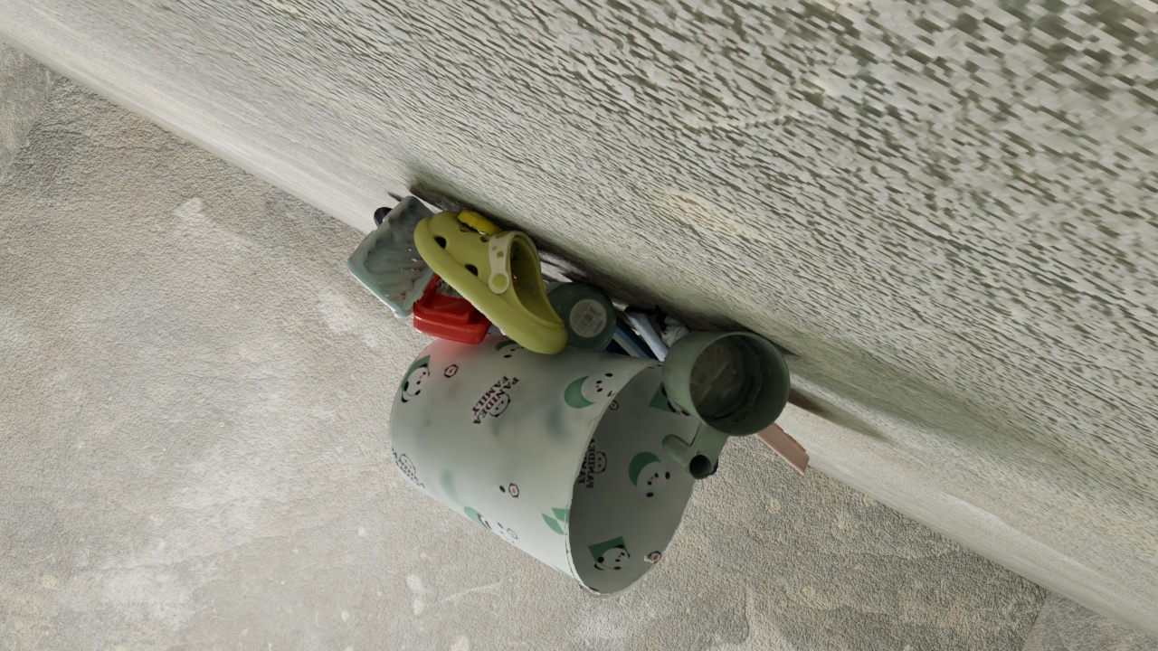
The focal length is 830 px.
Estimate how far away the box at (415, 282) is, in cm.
87.2
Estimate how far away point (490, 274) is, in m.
0.741
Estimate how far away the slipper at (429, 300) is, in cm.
111.9
